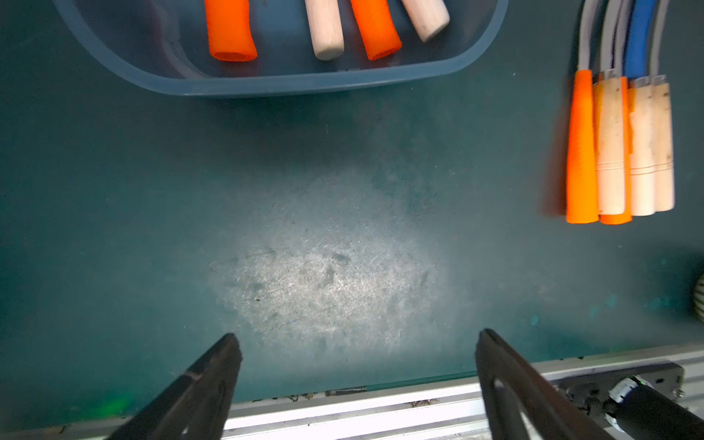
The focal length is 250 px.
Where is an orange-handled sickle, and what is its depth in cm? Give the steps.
Location: (231, 41)
Edges: (208, 32), (250, 28)
Size in the image = √((250 - 208)² + (32 - 28)²) = 42 px
Real size ≈ 2.8 cm
Distance = focal length × real size / size in the image = 250 × 2.8 / 42 = 16.7 cm
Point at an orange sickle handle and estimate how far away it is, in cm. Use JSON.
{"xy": [583, 211], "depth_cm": 25.5}
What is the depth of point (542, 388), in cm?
6.9
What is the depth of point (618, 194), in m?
0.252
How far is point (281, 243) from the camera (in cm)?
22.5
